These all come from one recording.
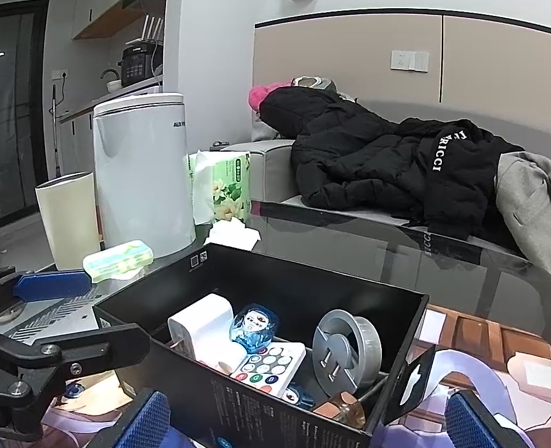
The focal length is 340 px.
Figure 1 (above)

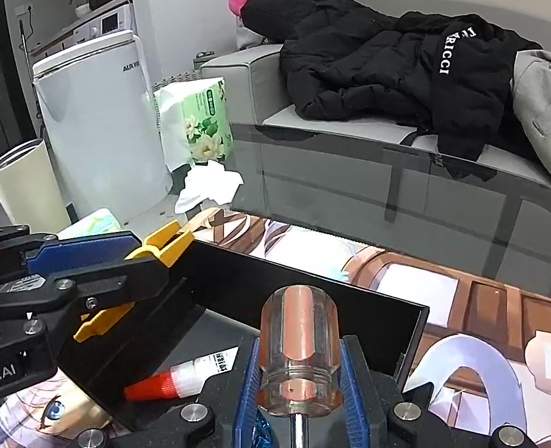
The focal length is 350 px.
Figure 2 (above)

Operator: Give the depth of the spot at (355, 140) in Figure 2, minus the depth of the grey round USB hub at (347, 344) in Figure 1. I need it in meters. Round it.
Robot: 0.34
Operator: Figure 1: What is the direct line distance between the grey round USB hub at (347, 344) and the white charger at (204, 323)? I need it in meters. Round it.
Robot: 0.10
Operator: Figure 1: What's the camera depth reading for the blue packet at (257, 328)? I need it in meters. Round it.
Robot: 0.22
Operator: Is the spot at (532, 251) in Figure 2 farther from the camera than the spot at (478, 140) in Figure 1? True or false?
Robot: false
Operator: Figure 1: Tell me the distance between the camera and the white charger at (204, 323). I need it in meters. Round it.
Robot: 0.22
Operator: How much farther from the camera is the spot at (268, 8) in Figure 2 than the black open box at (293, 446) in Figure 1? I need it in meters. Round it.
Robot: 0.86
